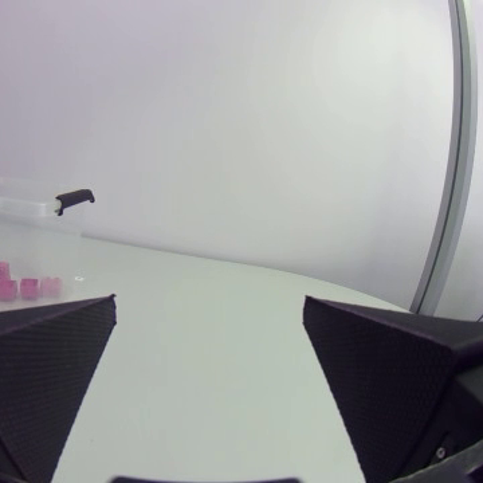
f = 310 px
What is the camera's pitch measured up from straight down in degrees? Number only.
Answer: 76
